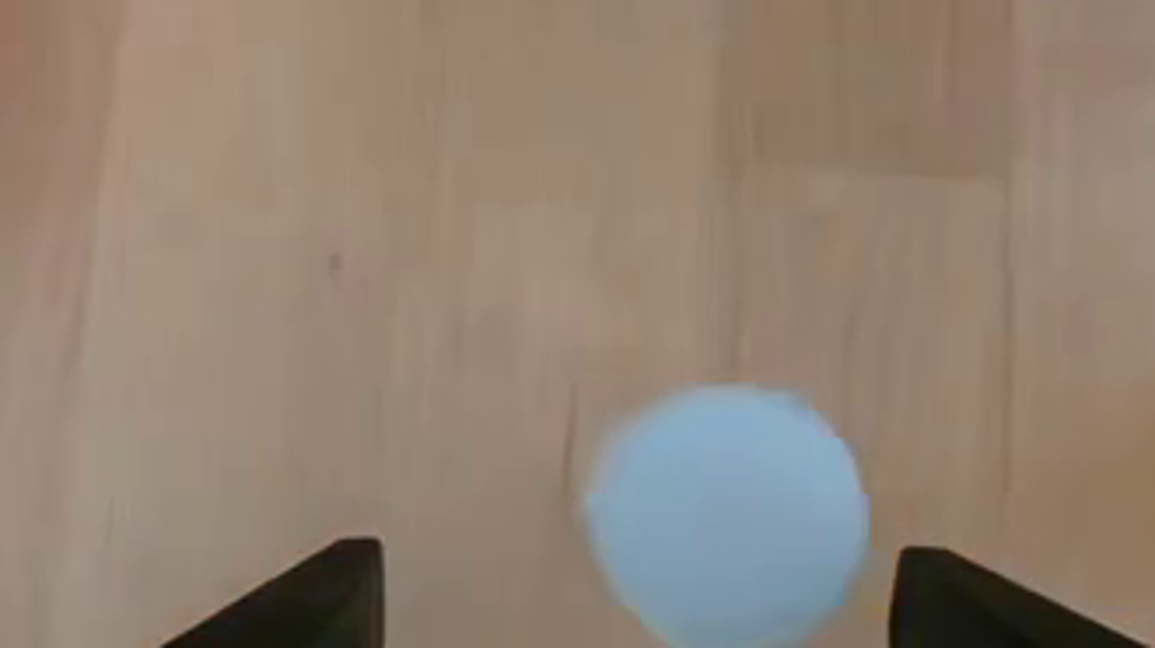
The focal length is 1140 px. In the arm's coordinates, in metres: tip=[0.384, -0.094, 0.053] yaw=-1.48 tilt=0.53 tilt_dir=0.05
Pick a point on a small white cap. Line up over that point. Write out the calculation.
Small white cap: at (729, 523)
Spot straight below the gripper: (642, 603)
Gap right in the image ≈ 0.008 m
Gap up in the image ≈ 0.007 m
Image right, in the arm's axes = (cos(yaw), sin(yaw)) = (cos(-1.48), sin(-1.48)) = (0.091, -0.996)
Image up, in the arm's axes = (-sin(yaw), cos(yaw)) = (0.996, 0.091)
Move = gap right · image right + gap up · image up = 0.008 · (0.091, -0.996) + 0.007 · (0.996, 0.091) = (0.008, -0.007) m
Target = tip + move = (0.384, -0.094) + (0.008, -0.007) = (0.392, -0.101) m
Distance to move = √(0.008² + (-0.007)²) = 0.011 m
Lined up to begin with (within 0.02 m)? 0.011 < 0.02, so yes
